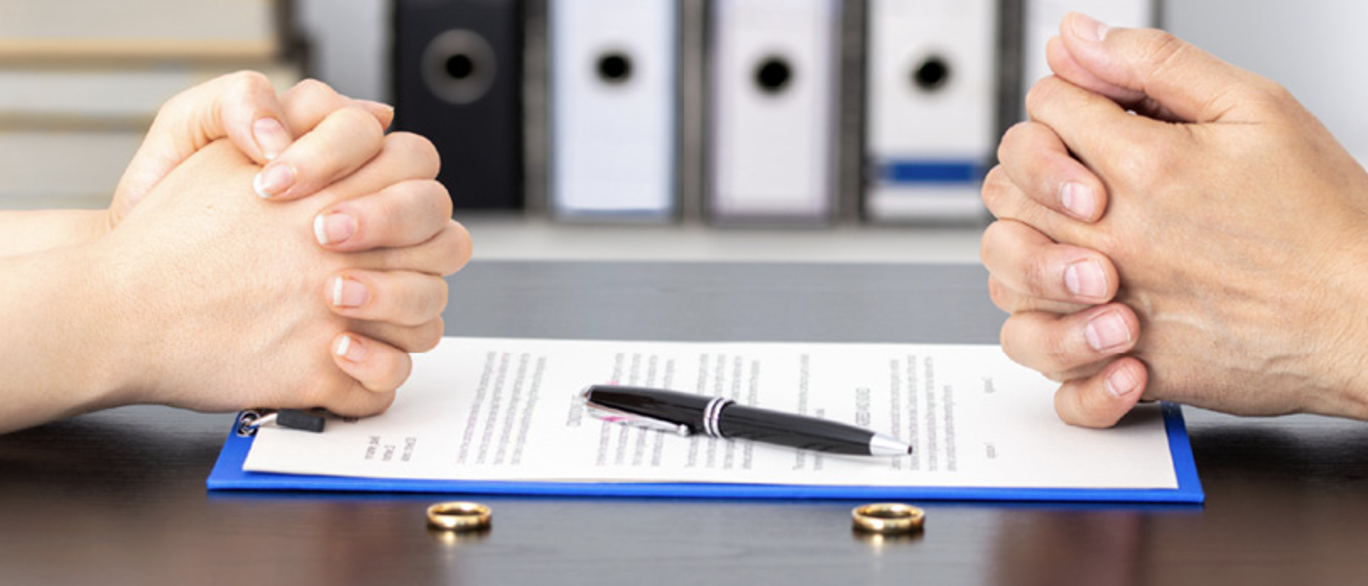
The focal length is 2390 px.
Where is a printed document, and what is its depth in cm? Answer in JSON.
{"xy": [798, 379], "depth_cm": 85.3}
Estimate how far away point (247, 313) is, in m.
0.802
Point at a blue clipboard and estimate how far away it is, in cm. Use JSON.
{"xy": [390, 485], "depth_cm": 74.6}
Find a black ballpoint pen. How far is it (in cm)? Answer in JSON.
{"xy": [732, 419], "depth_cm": 78.2}
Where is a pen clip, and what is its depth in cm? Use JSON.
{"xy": [630, 417], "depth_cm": 80.3}
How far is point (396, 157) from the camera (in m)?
0.829
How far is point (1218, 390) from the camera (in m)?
0.806
